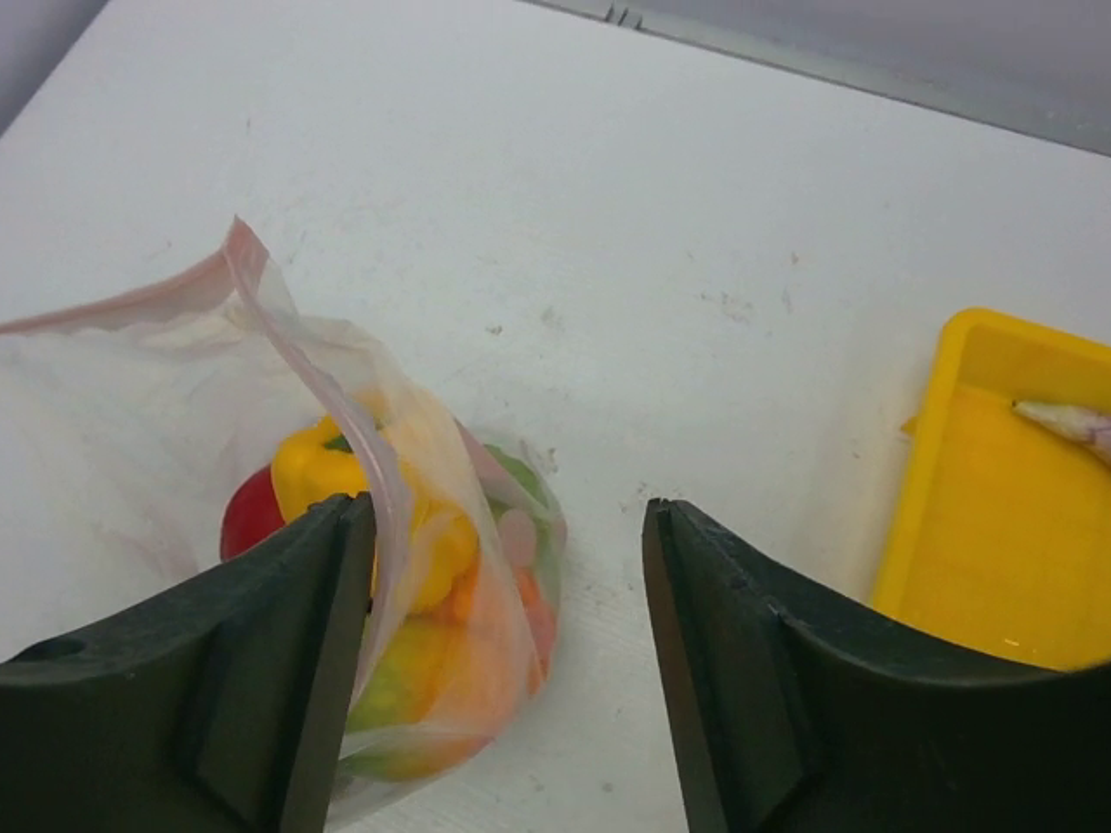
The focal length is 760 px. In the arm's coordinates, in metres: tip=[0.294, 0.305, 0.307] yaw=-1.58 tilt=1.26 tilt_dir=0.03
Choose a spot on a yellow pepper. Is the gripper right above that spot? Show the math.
Yellow pepper: pixel (313, 467)
Where the gripper would land: (565, 644)
Error right in the image: about -0.084 m
Error up in the image: about 0.046 m
Image right, in the arm's axes = (cos(yaw), sin(yaw)) = (cos(-1.58), sin(-1.58)) = (-0.009, -1.000)
Image up, in the arm's axes = (-sin(yaw), cos(yaw)) = (1.000, -0.009)
Move = error right * image right + error up * image up = -0.084 * (-0.009, -1.000) + 0.046 * (1.000, -0.009) = (0.047, 0.084) m
New position = tip + move = (0.294, 0.305) + (0.047, 0.084) = (0.341, 0.389) m
Length of the move = sqrt(0.047^2 + 0.084^2) = 0.096 m
Lined up (within 0.02 m)? 0.096 >= 0.02, so no
